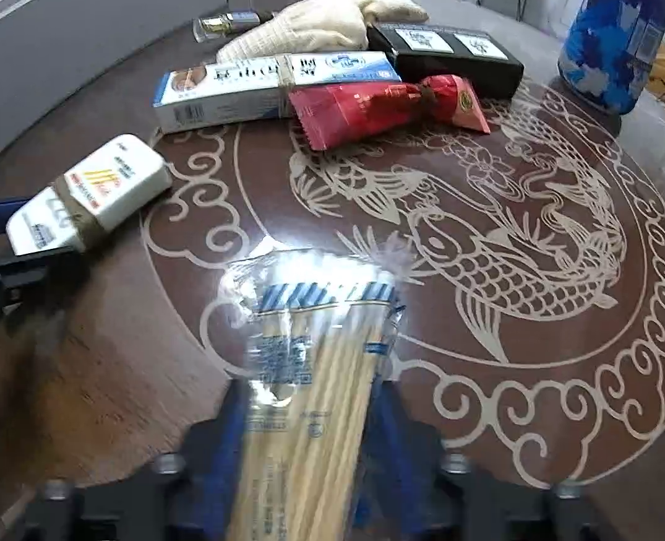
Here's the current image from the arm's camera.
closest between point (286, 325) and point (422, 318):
point (286, 325)
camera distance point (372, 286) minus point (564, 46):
-14.8 centimeters
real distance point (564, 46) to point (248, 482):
40.3 centimeters
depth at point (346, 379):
10.3 centimeters
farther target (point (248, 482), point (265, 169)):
point (265, 169)
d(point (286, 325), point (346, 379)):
2.4 centimeters
